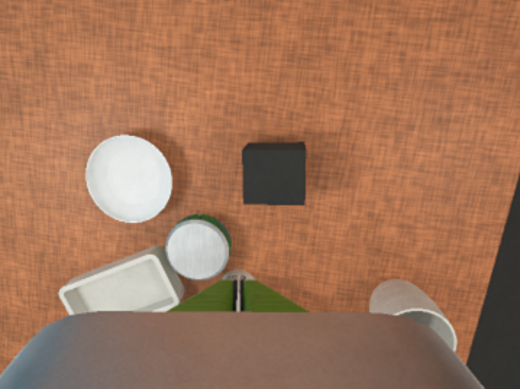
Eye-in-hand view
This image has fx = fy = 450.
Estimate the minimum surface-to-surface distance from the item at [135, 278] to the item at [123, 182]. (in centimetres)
4.4 centimeters
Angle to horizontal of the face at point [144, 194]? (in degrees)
1°
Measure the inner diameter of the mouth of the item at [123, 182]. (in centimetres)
11.1 centimeters
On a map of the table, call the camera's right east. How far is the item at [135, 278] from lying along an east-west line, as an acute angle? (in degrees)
23°
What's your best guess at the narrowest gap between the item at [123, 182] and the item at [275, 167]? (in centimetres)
9.5 centimeters
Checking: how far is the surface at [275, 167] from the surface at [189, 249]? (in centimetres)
16.5 centimeters
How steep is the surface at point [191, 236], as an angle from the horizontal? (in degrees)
0°
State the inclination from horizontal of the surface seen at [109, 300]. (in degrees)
0°
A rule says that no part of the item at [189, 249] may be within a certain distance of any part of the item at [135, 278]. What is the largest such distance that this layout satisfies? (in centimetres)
1.0 centimeters
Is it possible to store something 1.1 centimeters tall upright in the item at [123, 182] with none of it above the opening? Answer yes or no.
Yes
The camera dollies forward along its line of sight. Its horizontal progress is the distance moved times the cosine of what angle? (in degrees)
76°
